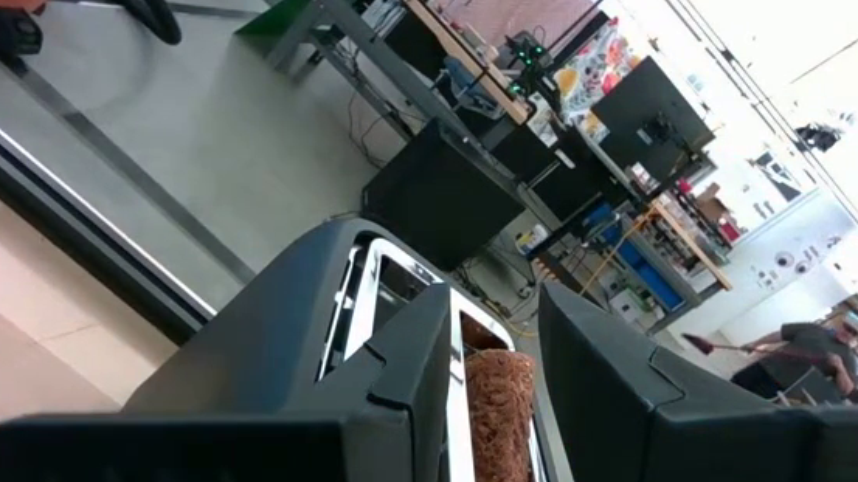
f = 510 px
Query: If the hand keeps moving straight where it points, how far until the fingertips are level with the toast slice near (494, 411)? Roughly is fine.
Result: 0.06 meters.
Query: Find how much the toast slice near (494, 411) is above or below the end effector axis, per the wrist camera. Roughly is fine.
Result: You need 0.08 meters down.
